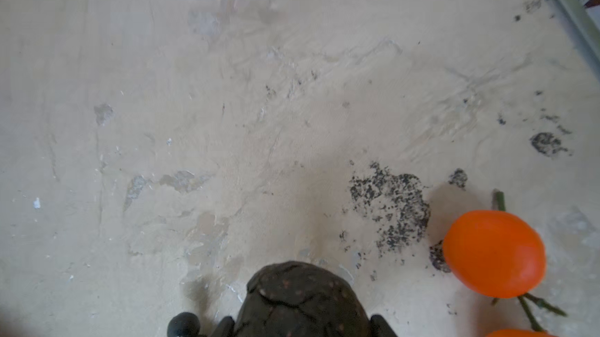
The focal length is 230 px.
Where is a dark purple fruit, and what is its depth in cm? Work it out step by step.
Pixel: (185, 323)
Endpoints: (168, 325), (197, 335)
Size in pixels = sqrt((197 - 168)^2 + (335 - 325)^2) = 31 px
Physical size ≈ 1.8 cm
Depth = focal length * physical size / size in pixels = 230 * 1.8 / 31 = 13.4 cm
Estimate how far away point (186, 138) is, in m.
0.182
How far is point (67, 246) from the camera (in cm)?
18.1
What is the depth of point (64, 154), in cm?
19.3
